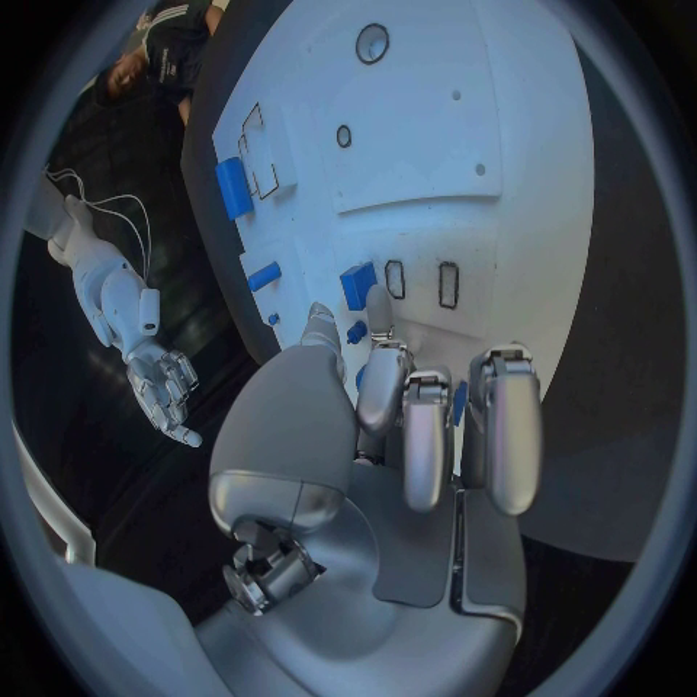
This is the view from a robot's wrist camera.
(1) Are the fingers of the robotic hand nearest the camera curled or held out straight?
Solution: They are curled.
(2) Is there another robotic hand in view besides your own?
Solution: Yes, on the left.
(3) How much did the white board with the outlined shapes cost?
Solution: I can't tell its price from the photo.
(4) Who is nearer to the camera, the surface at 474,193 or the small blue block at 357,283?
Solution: The surface at 474,193
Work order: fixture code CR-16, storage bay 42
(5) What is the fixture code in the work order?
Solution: CR-16
